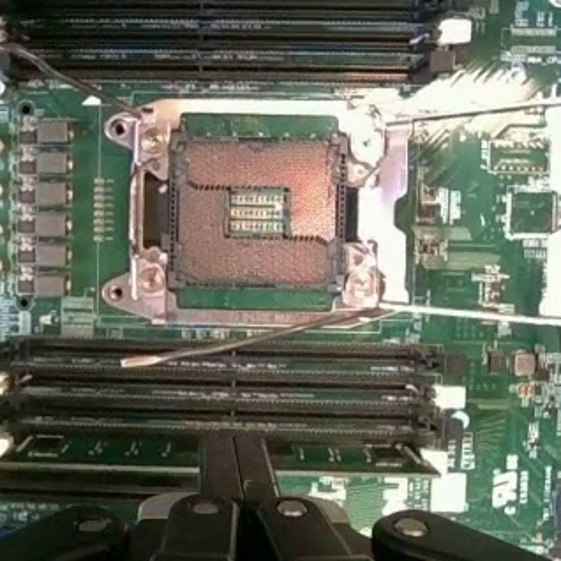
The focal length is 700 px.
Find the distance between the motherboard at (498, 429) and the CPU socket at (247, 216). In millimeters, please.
about 112 millimeters

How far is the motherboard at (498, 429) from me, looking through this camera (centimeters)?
about 23.4 centimeters

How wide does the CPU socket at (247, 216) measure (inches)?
about 3.4 inches

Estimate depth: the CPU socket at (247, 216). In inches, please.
about 9.2 inches

